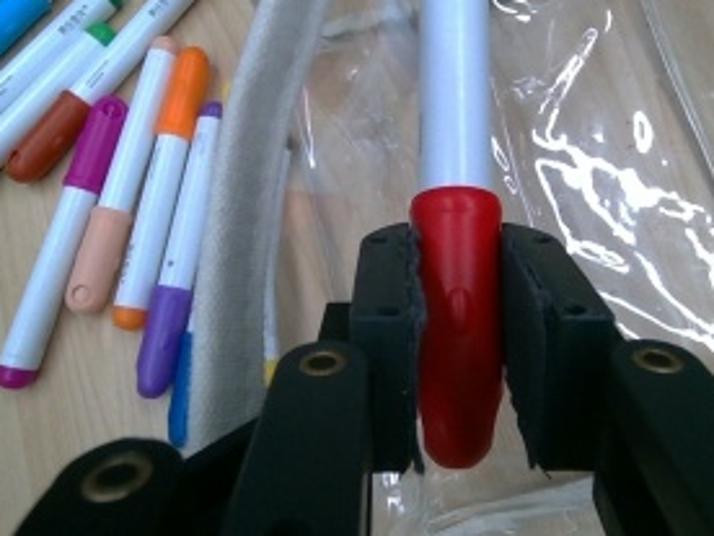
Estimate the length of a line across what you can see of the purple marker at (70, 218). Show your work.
Actual size ≈ 13.5 cm
Opposite edges: (10, 386), (114, 96)
Apparent size = √((114 - 10)² + (386 - 96)²) = 308 px
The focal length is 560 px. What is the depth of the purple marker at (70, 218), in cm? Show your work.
Depth = focal length · actual size / apparent size = 560 · 13.5 / 308 = 24.5 cm
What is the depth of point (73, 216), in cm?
24.8
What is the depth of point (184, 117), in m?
0.260
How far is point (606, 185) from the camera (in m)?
0.275
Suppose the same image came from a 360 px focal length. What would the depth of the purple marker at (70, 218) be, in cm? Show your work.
Depth = focal length · actual size / apparent size = 360 · 13.5 / 308 = 15.8 cm
